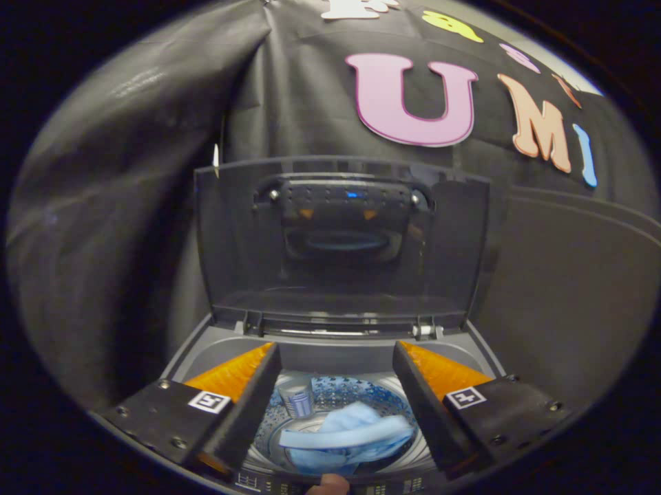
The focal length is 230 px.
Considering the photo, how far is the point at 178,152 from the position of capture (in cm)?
27.1

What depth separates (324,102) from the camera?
15.76 inches

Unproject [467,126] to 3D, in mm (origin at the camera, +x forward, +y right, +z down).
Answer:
(360, 298, -316)

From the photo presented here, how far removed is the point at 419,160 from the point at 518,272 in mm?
327

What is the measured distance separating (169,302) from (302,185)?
297 millimetres

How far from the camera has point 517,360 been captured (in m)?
0.19

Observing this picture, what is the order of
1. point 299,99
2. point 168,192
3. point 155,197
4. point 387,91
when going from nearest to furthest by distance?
point 155,197
point 168,192
point 387,91
point 299,99

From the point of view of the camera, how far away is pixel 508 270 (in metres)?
0.24

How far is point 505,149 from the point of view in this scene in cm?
36.7

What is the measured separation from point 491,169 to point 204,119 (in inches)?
24.33

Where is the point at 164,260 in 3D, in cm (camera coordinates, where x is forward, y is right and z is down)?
(28.3, -26.0, 2.0)

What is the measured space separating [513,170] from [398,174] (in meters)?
0.44

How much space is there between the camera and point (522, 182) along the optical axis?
0.39 m

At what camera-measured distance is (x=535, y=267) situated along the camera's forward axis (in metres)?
0.18

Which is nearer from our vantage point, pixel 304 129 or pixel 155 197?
pixel 155 197

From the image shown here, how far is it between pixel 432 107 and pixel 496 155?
7.74 inches

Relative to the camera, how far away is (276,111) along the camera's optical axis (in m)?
0.41

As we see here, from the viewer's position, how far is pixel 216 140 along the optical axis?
373mm

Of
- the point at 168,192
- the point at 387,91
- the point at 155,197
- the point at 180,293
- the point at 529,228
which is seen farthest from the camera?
the point at 387,91

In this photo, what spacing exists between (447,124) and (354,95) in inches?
8.41

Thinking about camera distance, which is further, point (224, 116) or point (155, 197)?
point (224, 116)

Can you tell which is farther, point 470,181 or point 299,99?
point 299,99

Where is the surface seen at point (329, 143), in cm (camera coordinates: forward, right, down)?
(43.2, -0.5, -25.4)
